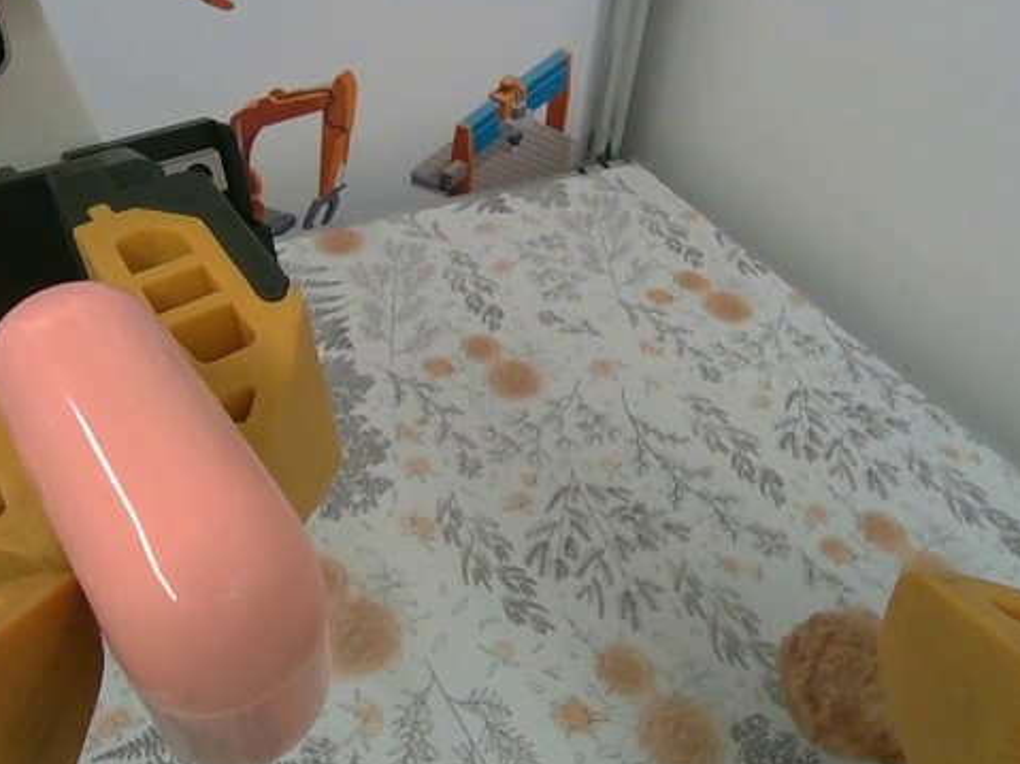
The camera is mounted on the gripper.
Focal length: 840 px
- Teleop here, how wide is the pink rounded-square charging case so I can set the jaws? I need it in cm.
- 2.2 cm.
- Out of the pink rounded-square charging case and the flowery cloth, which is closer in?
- The pink rounded-square charging case.
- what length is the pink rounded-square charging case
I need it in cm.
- 6.1 cm.
